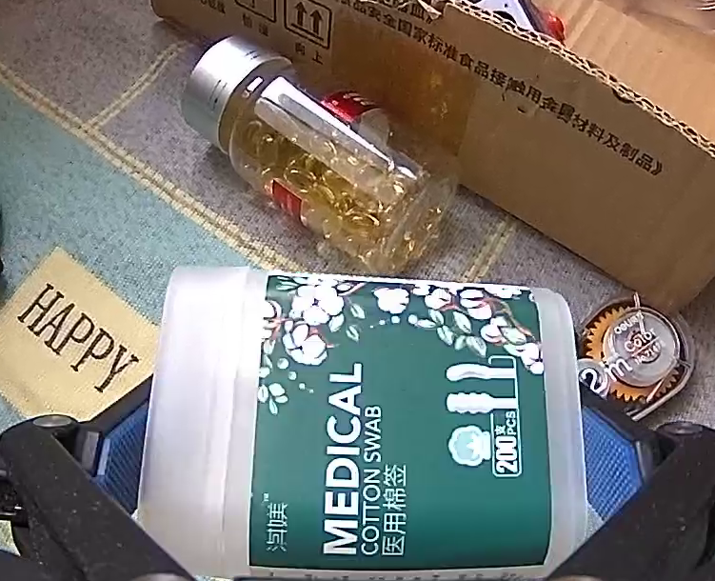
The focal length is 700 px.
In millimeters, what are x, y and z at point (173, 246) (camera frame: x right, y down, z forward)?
(-64, -15, 241)

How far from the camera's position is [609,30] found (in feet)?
0.94

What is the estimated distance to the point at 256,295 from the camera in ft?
0.41

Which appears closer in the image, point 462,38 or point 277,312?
point 277,312

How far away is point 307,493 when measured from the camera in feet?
0.36

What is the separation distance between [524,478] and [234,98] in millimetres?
162

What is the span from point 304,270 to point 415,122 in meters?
0.06

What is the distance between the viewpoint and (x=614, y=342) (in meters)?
0.22

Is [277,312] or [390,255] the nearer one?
[277,312]

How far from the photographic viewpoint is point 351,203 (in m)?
0.22

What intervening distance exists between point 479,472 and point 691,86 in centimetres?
24.0

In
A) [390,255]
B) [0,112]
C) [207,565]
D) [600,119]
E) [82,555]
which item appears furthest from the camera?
[0,112]

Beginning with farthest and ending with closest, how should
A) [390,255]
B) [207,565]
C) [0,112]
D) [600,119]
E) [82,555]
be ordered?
1. [0,112]
2. [390,255]
3. [600,119]
4. [207,565]
5. [82,555]

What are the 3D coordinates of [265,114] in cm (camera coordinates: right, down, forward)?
(-3.0, -5.6, 22.3)

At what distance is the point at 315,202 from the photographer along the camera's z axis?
22.1 cm

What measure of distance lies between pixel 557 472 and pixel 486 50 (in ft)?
0.44

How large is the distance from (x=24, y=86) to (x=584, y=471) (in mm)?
265

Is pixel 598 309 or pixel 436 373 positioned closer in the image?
pixel 436 373

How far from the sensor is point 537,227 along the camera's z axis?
246mm

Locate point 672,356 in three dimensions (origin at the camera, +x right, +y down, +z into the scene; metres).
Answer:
(0.107, 0.024, 0.224)

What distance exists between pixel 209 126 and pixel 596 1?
0.19 metres

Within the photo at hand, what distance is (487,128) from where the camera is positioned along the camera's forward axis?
0.22 m

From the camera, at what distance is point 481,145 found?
23.1cm
